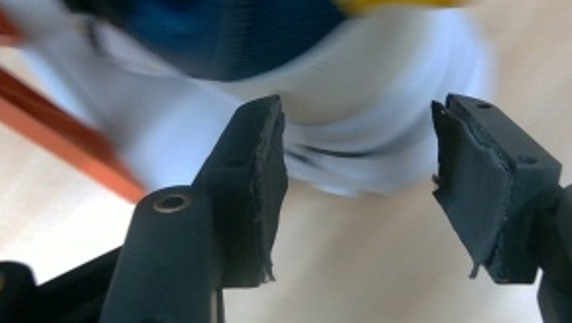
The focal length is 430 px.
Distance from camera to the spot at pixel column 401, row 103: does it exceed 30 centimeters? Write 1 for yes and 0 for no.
0

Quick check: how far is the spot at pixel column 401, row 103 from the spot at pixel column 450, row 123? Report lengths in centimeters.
5.0 centimeters

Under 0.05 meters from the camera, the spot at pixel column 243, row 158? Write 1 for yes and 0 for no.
0

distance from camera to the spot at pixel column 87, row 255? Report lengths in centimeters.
19.6 centimeters

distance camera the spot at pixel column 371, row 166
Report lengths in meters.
0.163 meters

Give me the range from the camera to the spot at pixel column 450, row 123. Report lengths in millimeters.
100 millimeters

